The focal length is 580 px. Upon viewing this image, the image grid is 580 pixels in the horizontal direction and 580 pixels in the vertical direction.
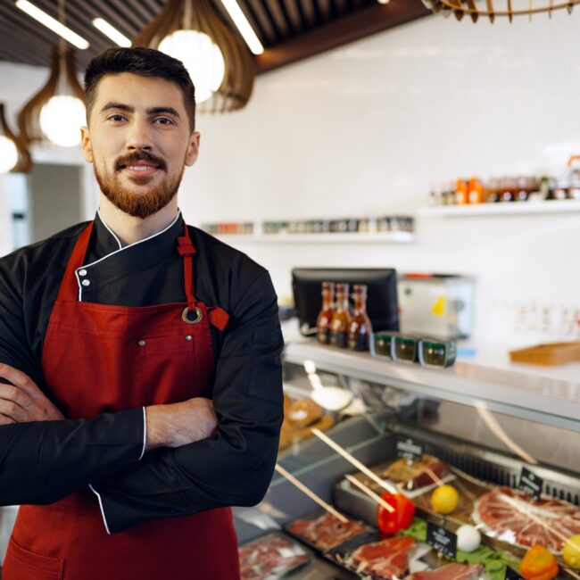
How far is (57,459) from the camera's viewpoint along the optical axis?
1148 mm

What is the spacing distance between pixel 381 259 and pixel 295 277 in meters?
2.26

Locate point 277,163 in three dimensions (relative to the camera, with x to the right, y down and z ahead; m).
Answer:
(-0.12, -1.22, 5.59)

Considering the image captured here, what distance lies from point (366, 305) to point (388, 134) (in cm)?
260

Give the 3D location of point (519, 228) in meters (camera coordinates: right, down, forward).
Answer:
(1.53, -0.41, 3.87)

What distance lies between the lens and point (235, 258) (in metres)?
1.43

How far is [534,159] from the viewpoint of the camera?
3.77 meters

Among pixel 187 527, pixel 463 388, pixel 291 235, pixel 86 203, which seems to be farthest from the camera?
pixel 86 203

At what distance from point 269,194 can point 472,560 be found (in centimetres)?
438

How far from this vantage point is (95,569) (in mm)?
1329

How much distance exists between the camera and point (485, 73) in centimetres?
399

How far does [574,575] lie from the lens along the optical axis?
63.1 inches

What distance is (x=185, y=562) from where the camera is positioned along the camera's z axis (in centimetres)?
141

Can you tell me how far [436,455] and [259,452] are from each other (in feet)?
3.80

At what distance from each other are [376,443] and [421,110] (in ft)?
9.79

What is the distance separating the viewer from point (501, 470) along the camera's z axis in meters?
2.03

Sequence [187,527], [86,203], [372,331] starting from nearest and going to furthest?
[187,527], [372,331], [86,203]

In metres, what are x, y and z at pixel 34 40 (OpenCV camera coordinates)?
(-2.54, -2.48, 5.76)

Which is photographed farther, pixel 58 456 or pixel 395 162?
pixel 395 162

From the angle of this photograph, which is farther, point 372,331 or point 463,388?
point 372,331

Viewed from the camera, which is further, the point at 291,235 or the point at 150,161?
the point at 291,235

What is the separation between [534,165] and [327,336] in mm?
2214

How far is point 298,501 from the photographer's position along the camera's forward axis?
223cm
